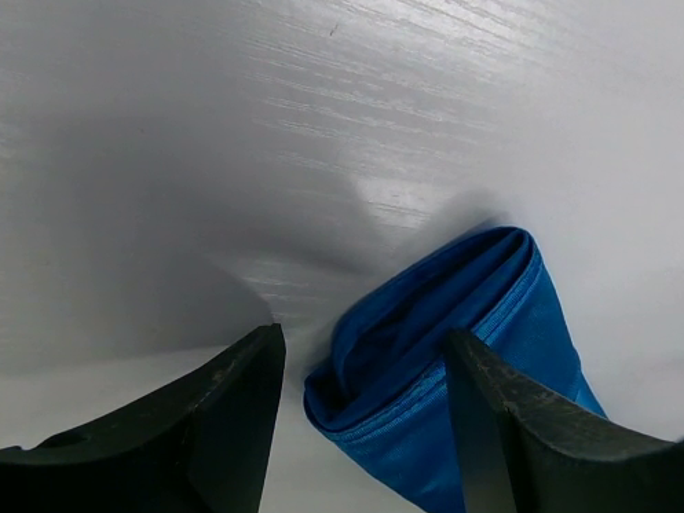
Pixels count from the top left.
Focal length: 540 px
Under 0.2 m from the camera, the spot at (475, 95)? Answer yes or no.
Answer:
yes
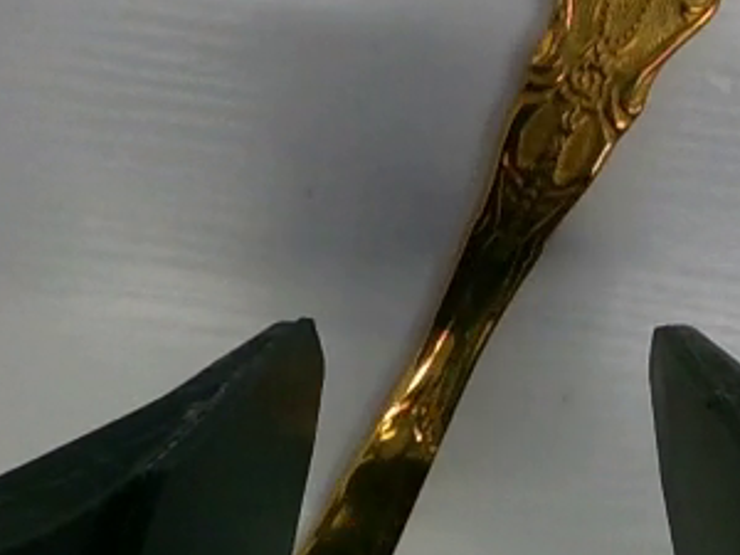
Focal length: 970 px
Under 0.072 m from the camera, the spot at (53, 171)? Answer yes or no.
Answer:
no
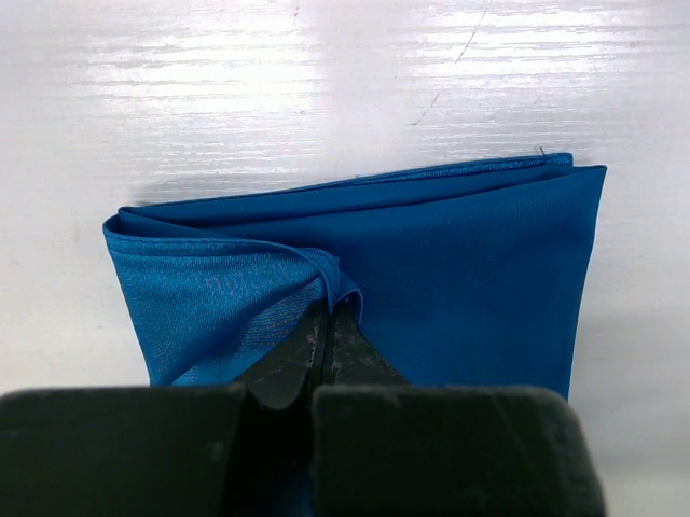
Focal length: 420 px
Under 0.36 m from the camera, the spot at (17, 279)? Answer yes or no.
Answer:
yes
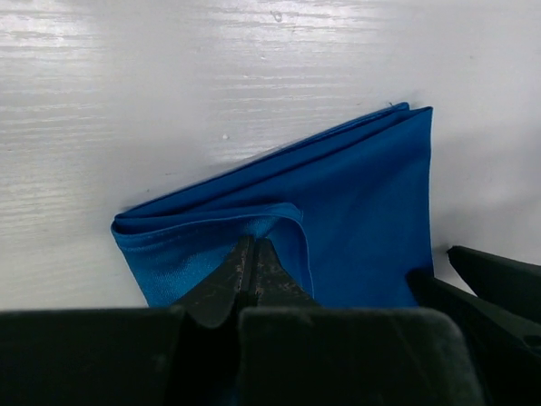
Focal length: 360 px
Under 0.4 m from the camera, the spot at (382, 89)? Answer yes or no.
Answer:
yes
